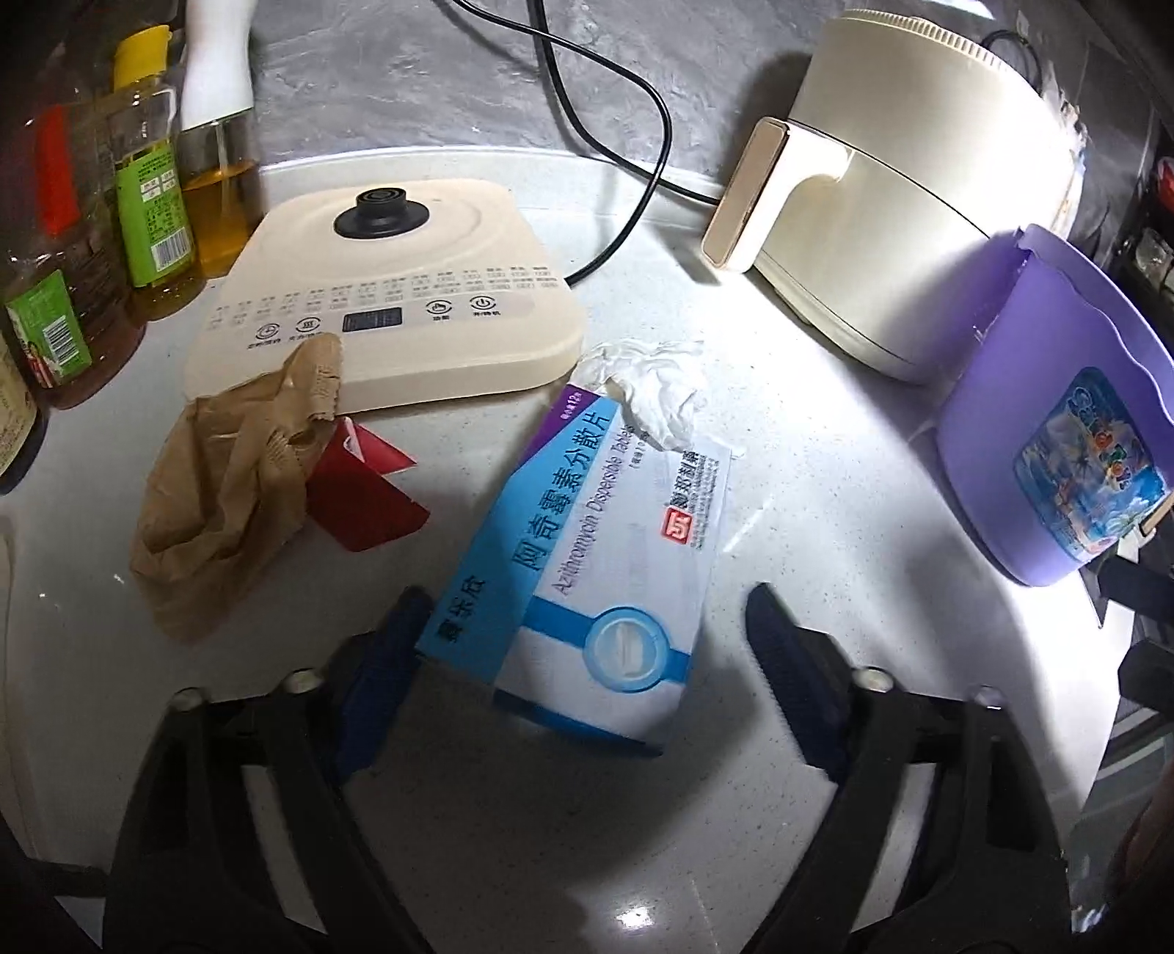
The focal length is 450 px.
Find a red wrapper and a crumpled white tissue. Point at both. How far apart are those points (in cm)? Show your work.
Red wrapper: at (364, 485), depth ~ 13.6 cm
Crumpled white tissue: at (654, 382), depth ~ 15.5 cm
Gap in the image plane ~ 10.3 cm
Depth gap = 15.5 - 13.6 = 1.9 cm
Straight-line distance = sqrt(gap in the image plane**2 + depth gap**2) = sqrt(10.3**2 + 1.9**2) = 10.5 cm
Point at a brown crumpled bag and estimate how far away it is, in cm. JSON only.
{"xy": [235, 485], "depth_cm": 9.8}
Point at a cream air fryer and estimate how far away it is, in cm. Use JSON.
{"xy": [903, 184], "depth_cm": 17.3}
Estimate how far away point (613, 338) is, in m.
0.222
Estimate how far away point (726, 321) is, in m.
0.261
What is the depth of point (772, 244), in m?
0.286
